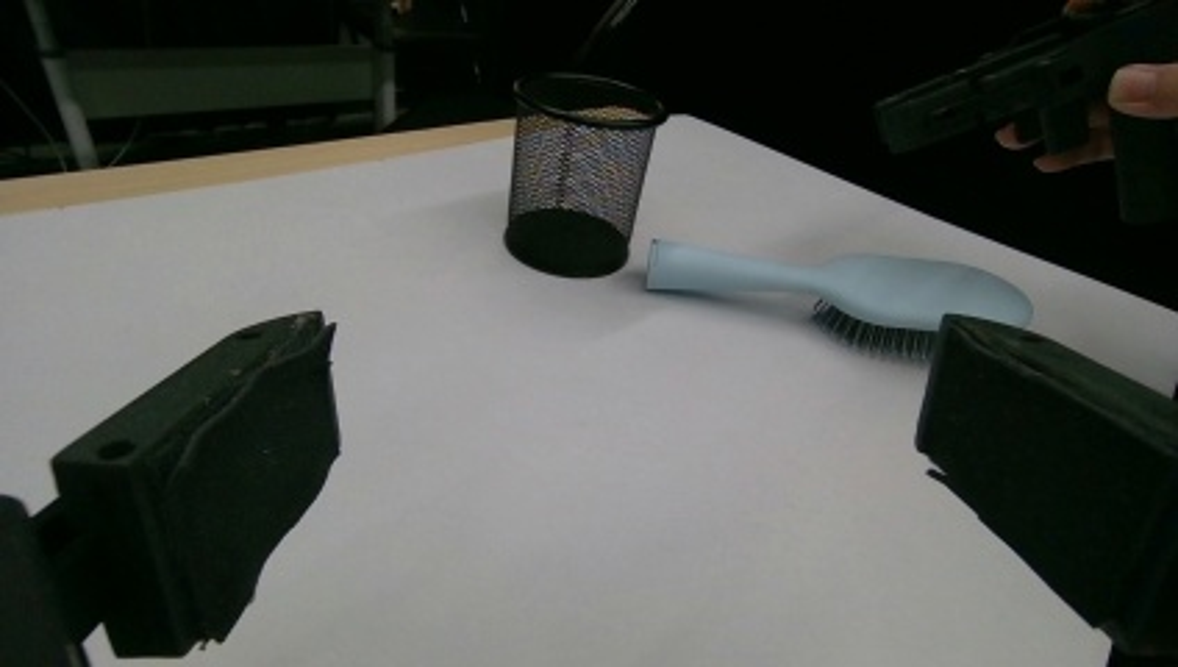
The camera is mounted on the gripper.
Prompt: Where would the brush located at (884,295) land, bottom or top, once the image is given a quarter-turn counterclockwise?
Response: top

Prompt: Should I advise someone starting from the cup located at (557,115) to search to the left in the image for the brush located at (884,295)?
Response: no

